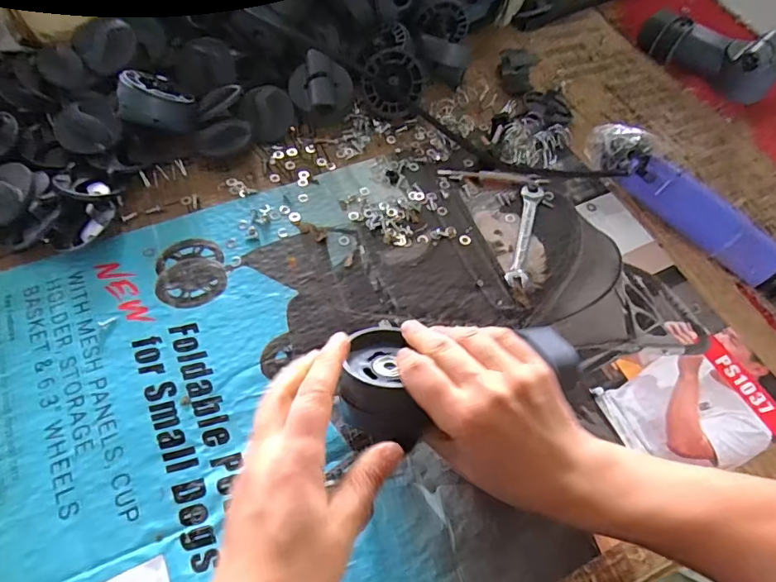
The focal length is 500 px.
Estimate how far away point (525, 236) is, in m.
0.459
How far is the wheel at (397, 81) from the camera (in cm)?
51.7
